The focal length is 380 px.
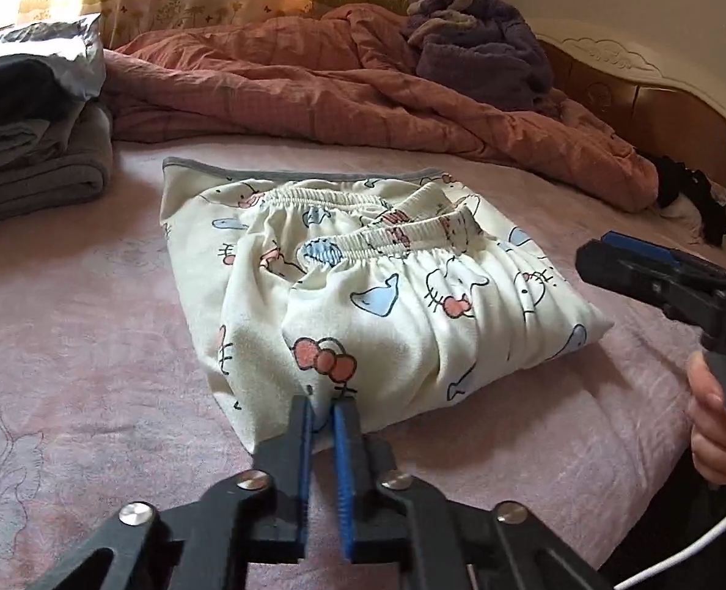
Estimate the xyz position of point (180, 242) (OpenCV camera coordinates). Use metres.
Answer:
(-0.104, -0.031, 0.196)

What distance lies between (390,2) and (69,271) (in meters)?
1.587

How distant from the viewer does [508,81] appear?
0.696 metres

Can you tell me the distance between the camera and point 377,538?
0.063m

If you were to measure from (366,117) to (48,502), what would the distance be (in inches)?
21.07

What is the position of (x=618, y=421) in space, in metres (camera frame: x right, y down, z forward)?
(0.141, 0.065, 0.161)

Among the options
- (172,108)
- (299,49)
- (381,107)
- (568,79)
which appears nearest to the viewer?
(172,108)

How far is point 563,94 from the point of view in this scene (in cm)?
90.5

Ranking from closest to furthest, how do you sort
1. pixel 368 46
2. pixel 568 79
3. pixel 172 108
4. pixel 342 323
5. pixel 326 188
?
pixel 342 323
pixel 326 188
pixel 172 108
pixel 368 46
pixel 568 79

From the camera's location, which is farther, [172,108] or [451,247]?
[172,108]

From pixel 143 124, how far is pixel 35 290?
36.3cm

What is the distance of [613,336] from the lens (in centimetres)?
22.2

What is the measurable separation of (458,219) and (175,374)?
0.561 feet

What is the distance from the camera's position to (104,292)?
0.165 meters

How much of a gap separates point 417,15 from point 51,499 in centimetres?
106.9

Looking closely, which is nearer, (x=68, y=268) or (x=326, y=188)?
(x=68, y=268)

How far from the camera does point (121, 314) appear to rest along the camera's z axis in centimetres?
15.5

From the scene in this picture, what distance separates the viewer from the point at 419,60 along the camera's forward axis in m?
0.795

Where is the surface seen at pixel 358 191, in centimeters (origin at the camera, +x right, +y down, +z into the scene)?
(-0.3, -9.0, 31.9)

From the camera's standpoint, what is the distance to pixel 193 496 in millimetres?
98

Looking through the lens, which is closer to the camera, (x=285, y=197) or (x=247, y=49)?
(x=285, y=197)

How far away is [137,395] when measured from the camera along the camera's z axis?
122 millimetres

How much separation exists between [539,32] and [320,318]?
169.3 centimetres
